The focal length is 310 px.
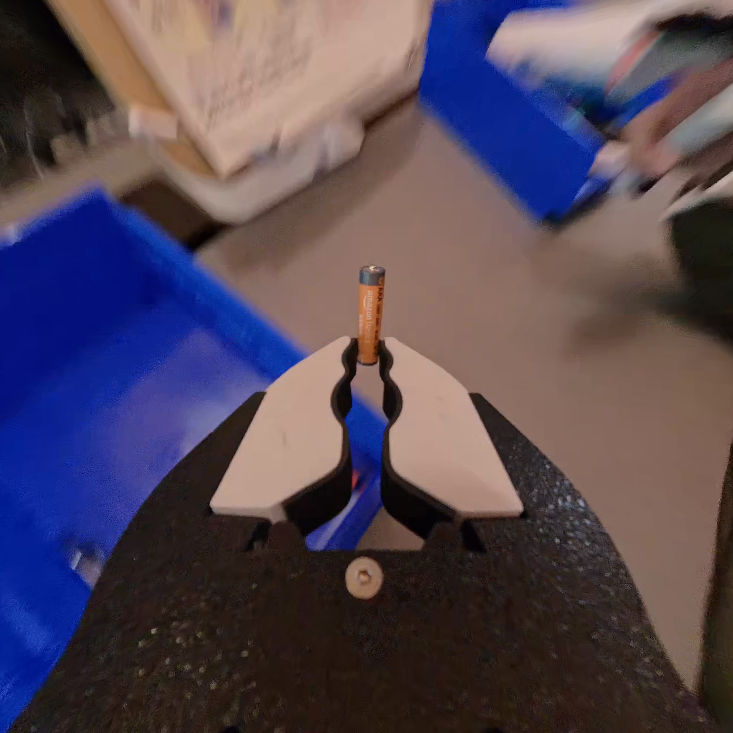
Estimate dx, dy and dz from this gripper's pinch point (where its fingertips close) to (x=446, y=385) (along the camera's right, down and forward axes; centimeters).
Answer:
(2.6, 1.7, -4.6)

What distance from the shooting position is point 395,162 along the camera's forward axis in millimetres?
409

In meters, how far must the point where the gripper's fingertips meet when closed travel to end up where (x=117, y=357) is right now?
0.258

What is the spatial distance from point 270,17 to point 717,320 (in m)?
0.555

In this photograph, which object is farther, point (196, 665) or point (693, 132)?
point (693, 132)

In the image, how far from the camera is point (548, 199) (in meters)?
0.380

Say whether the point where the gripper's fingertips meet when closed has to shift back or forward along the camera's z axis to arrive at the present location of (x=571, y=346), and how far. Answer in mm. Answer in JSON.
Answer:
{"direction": "forward", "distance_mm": 203}

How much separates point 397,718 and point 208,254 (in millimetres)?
372

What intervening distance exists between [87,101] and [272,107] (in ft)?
5.862

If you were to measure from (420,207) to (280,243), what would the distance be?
0.183 metres

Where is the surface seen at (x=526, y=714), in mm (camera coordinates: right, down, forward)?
(19, 42, 37)

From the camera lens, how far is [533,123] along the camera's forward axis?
34.4 centimetres

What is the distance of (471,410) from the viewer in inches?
3.44

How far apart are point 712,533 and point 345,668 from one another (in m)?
0.432

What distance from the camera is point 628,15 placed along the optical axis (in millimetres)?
346

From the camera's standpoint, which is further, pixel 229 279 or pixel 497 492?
pixel 229 279

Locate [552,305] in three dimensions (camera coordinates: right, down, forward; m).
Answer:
(0.220, -0.072, 0.363)

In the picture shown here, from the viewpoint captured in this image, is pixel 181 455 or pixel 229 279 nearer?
pixel 181 455

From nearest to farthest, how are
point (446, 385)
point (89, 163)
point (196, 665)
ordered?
point (196, 665), point (446, 385), point (89, 163)

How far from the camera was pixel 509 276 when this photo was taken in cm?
36.9

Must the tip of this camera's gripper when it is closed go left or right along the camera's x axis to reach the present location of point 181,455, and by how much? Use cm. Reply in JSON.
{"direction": "left", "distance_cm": 15.3}

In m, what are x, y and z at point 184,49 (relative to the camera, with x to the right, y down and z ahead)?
(-0.113, -0.197, 0.191)

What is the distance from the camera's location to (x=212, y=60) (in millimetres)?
202

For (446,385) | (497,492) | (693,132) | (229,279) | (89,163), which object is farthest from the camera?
(89,163)

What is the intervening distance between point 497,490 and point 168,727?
2.44 inches

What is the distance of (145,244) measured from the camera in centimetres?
22.8

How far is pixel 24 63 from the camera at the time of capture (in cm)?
131.4
